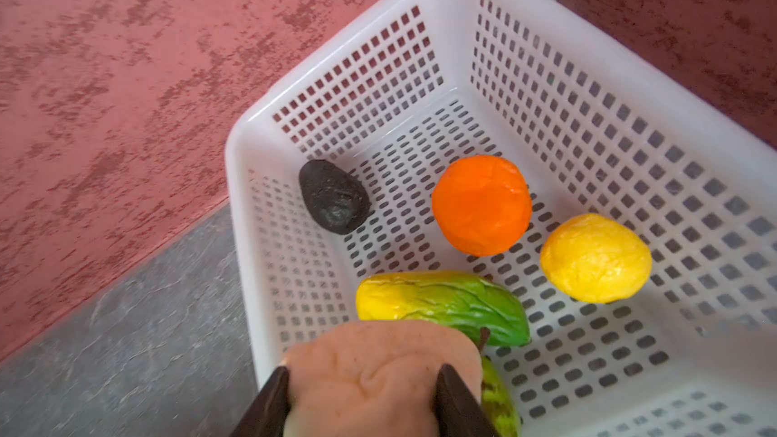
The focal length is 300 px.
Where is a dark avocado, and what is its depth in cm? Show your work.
Location: (333, 204)
Edges: (298, 178), (366, 218)
Apparent size = sqrt((366 - 298)^2 + (218 - 178)^2) = 79 px
Actual size: about 7.9 cm
Distance from the camera = focal length * actual size / apparent size = 300 * 7.9 / 79 = 30.0 cm
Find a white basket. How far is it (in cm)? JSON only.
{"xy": [238, 210], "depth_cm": 24.9}
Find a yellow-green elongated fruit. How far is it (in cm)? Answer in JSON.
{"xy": [441, 305], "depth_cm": 20.8}
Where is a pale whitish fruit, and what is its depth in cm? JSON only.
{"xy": [376, 346], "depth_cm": 9.0}
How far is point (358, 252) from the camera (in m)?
0.305
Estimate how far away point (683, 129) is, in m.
0.144
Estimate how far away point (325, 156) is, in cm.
34.0
